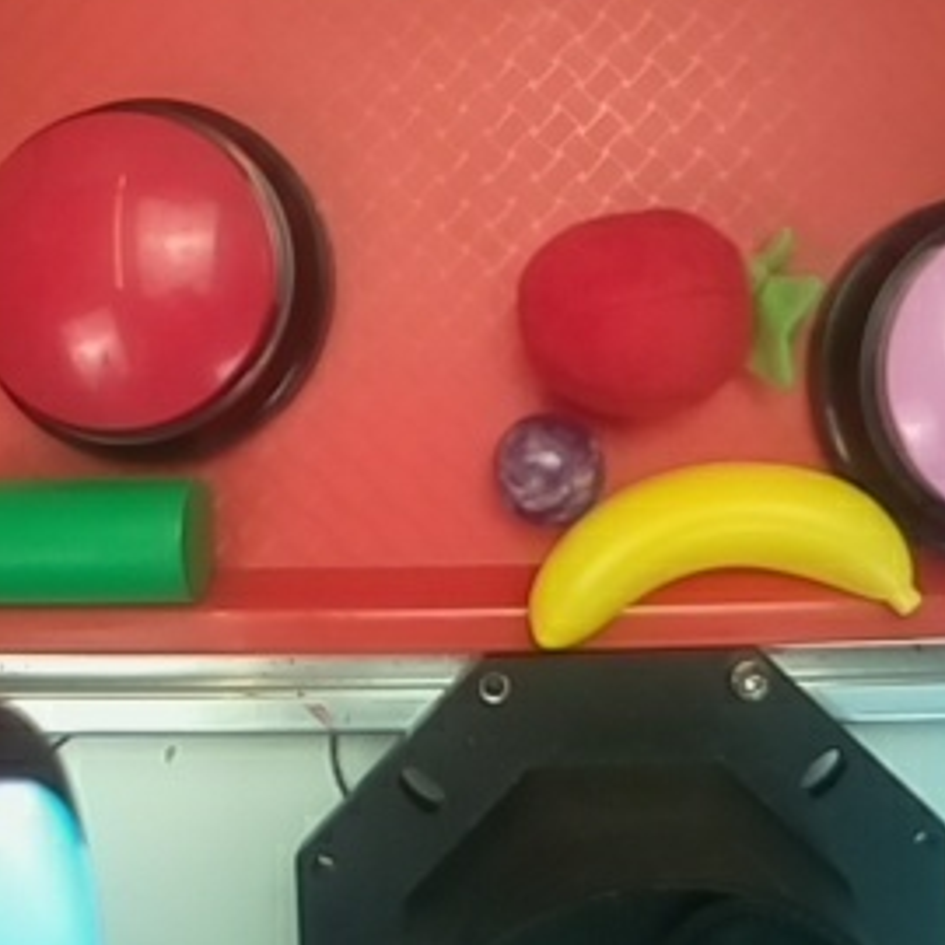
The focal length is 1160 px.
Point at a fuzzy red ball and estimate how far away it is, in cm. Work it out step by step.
Pixel: (638, 306)
Edges: (519, 318), (750, 318)
Apparent span = 750 − 519 = 231 px
True span ≈ 5.0 cm
Depth = focal length × true span ÷ apparent span = 1160 × 5.0 ÷ 231 = 25.1 cm
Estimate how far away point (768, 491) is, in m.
0.26
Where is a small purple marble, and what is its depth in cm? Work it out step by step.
Pixel: (544, 470)
Edges: (510, 431), (586, 508)
Apparent span = √((586 − 510)² + (508 − 431)²) = 108 px
True span ≈ 2.4 cm
Depth = focal length × true span ÷ apparent span = 1160 × 2.4 ÷ 108 = 25.8 cm
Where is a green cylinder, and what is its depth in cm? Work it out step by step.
Pixel: (68, 537)
Edges: (66, 481), (66, 603)
Apparent span = 603 − 481 = 122 px
True span ≈ 2.7 cm
Depth = focal length × true span ÷ apparent span = 1160 × 2.7 ÷ 122 = 25.7 cm
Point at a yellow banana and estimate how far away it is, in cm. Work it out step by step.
Pixel: (726, 544)
Edges: (541, 566), (896, 530)
Apparent span = √((896 − 541)² + (566 − 530)²) = 357 px
True span ≈ 8.0 cm
Depth = focal length × true span ÷ apparent span = 1160 × 8.0 ÷ 357 = 26.0 cm
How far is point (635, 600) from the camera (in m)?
0.25
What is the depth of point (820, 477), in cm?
26.3
